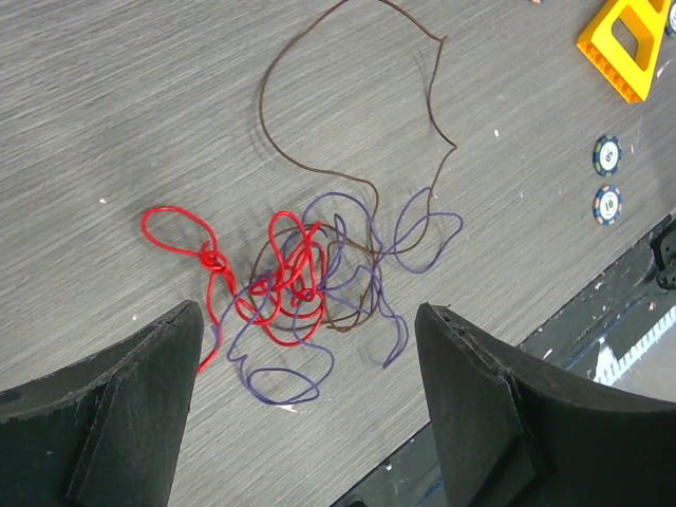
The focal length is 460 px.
The point at (489, 430) has a depth from the camera of 9.1 centimetres.
The point at (613, 121) has a depth from the camera of 45.3 centimetres.
The point at (237, 98) has a depth from the camera of 28.7 centimetres.
